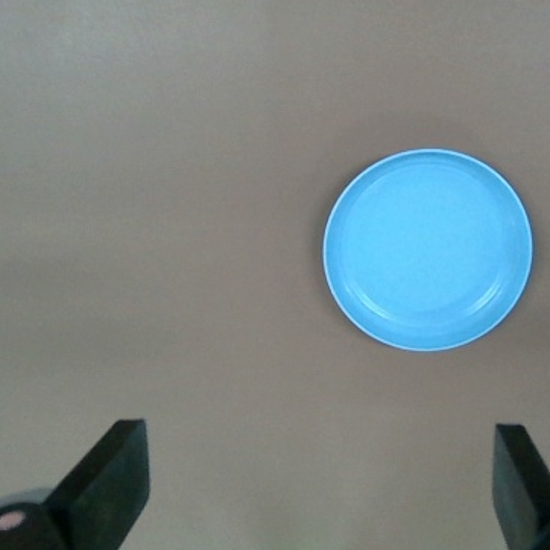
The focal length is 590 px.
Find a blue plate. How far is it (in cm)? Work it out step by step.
Pixel: (427, 236)
Opposite edges: (324, 249), (531, 249)
Span in pixels = 531 - 324 = 207 px
True span ≈ 20.0 cm
Depth = focal length × true span / span in pixels = 590 × 20.0 / 207 = 57.0 cm
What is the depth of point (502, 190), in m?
0.560
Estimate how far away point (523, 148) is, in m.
0.565
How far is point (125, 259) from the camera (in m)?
0.591
